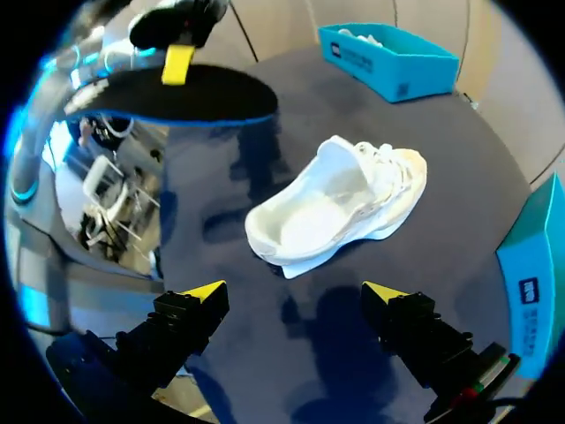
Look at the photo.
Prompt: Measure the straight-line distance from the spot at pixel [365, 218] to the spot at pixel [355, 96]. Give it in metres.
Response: Close to 0.374 metres.

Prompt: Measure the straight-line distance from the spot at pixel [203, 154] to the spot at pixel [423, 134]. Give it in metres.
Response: Close to 0.528 metres.

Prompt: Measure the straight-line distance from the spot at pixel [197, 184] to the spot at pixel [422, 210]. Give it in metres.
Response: Close to 0.461 metres.

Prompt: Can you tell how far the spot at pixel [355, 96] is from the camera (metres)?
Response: 0.381 metres from the camera.

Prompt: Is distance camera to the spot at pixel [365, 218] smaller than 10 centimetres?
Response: nope

